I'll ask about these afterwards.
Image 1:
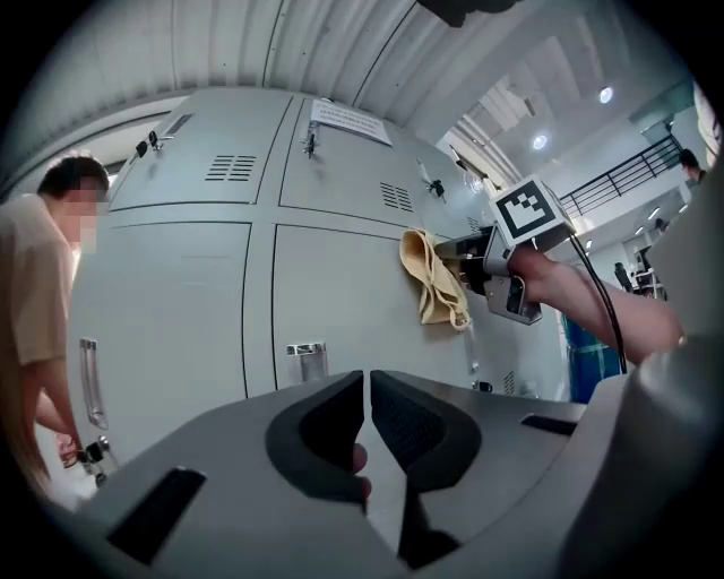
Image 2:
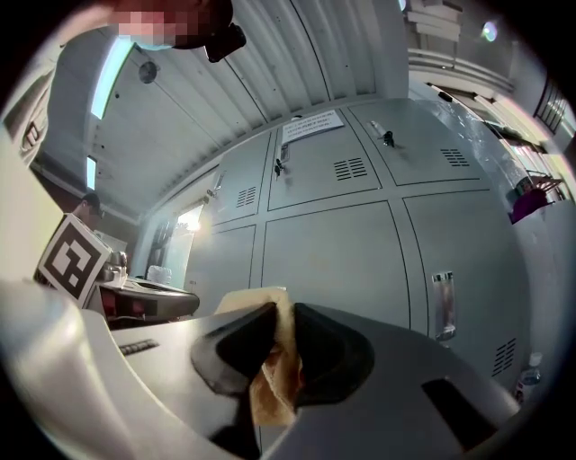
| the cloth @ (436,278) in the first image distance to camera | 9.7 inches |
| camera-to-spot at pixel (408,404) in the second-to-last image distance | 2.7 inches |
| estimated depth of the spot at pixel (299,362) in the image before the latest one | 6.4 inches |
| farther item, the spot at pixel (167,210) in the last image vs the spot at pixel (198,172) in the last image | the spot at pixel (167,210) in the last image |
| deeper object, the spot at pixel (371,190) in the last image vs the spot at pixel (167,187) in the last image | the spot at pixel (167,187) in the last image |
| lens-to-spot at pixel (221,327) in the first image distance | 5.5 inches |
